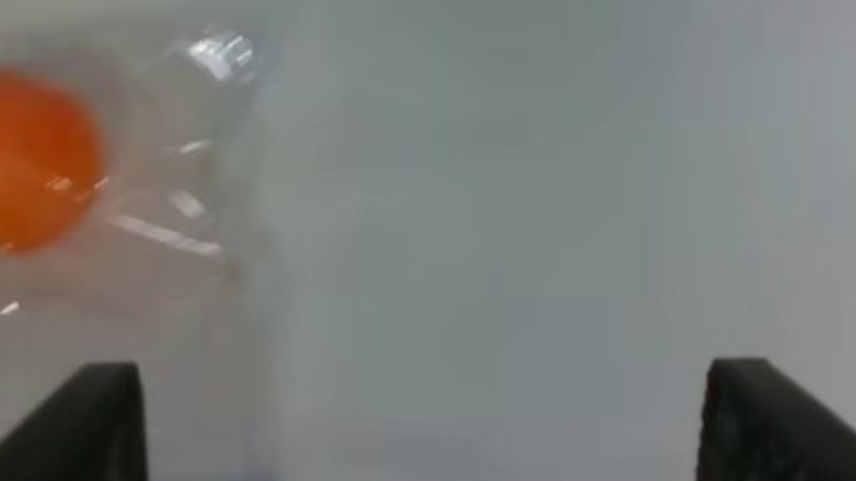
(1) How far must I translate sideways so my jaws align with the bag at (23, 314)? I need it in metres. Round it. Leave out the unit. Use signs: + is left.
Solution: 0.14
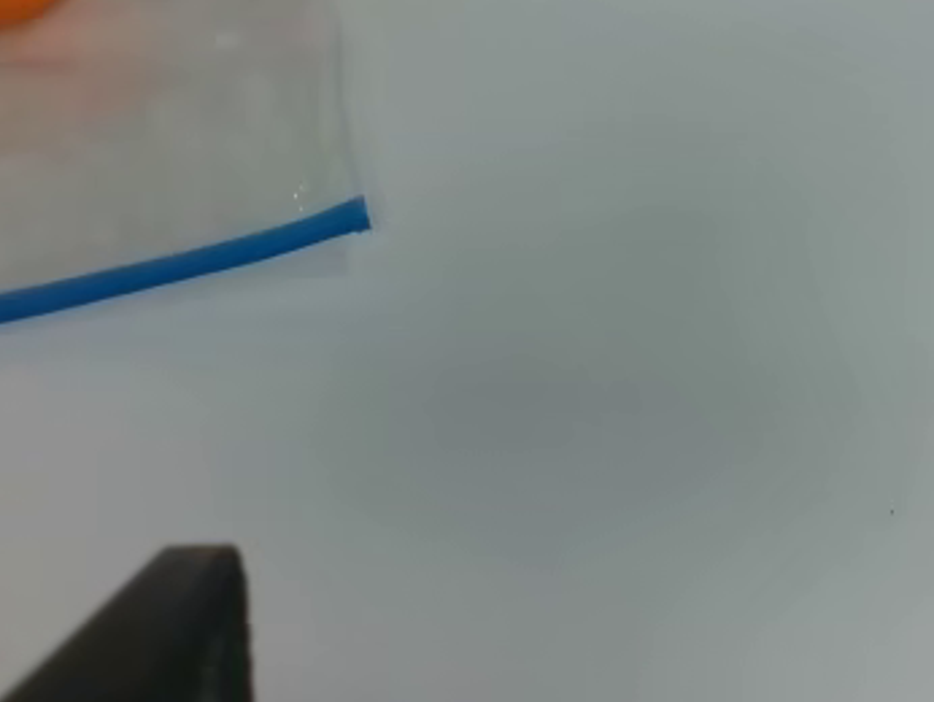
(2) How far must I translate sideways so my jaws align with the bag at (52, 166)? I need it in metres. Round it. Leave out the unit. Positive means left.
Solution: 0.14
